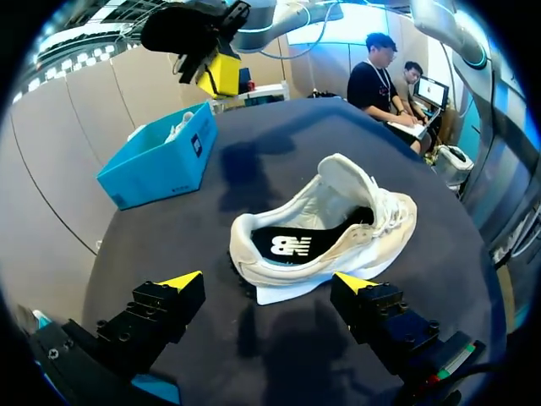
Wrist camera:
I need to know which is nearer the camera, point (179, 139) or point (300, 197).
I'd say point (300, 197).
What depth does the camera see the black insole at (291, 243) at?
20.2 cm, roughly.
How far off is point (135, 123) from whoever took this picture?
It's 171.1 cm away.
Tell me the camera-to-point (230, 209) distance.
I'd estimate 34.8 cm.
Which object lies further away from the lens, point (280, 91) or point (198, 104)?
I think point (280, 91).
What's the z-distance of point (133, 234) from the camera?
The camera is 34.2 cm from point (133, 234).
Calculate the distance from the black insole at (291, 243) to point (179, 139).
The distance is about 31.4 cm.
